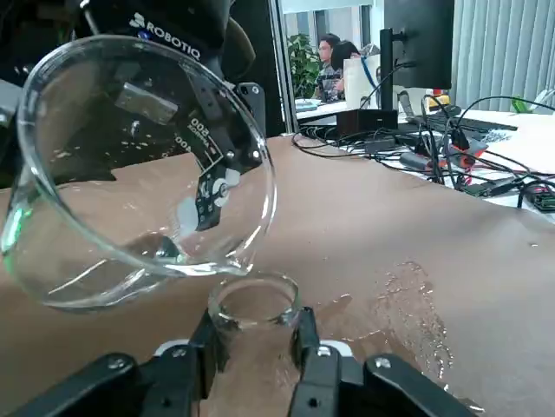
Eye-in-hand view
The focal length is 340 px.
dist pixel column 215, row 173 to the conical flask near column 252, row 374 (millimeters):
143
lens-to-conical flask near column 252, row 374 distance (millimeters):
131
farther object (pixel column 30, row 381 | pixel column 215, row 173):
pixel column 30, row 381
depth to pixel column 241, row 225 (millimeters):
232
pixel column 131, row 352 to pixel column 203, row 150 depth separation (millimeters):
80
